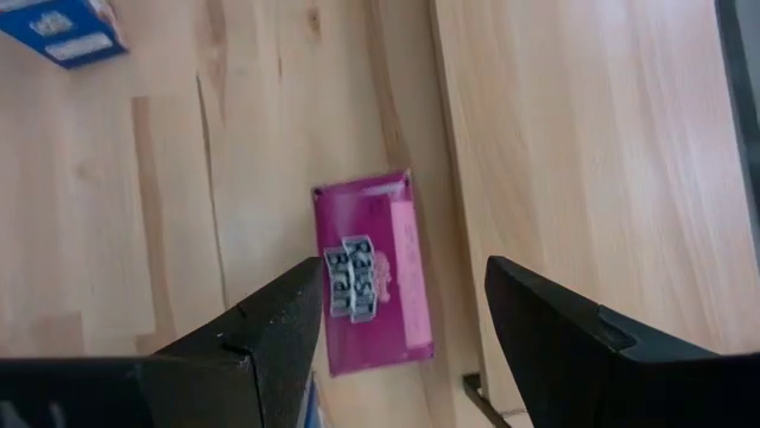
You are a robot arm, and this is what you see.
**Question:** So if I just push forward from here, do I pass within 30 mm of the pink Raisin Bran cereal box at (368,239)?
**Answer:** Yes.

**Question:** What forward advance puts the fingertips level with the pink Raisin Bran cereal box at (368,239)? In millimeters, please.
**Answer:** 34

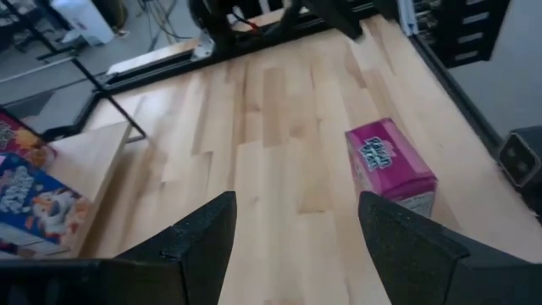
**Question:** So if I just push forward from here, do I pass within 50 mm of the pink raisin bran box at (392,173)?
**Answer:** No.

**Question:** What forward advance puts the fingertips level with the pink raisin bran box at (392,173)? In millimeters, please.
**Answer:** 82

